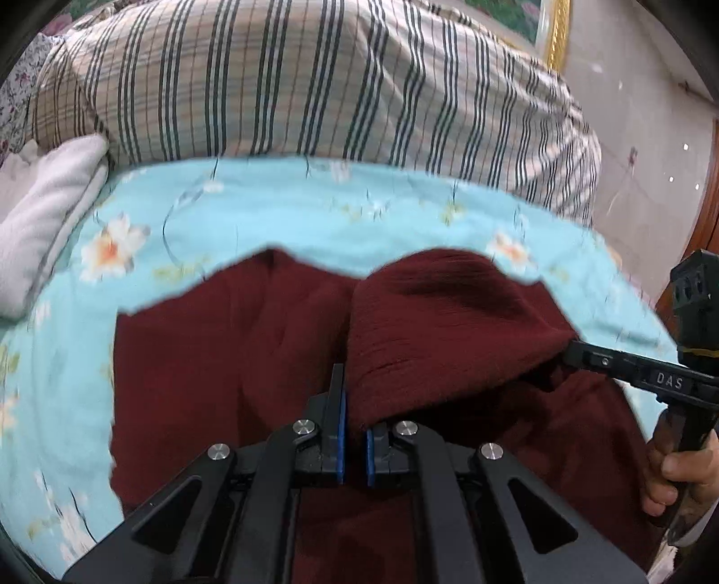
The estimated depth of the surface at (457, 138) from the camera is 17 inches.
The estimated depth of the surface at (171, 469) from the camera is 4 inches.
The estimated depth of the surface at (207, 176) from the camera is 13 inches.
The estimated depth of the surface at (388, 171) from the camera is 16 inches.
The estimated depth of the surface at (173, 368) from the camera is 6 inches.
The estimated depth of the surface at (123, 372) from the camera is 5 inches.
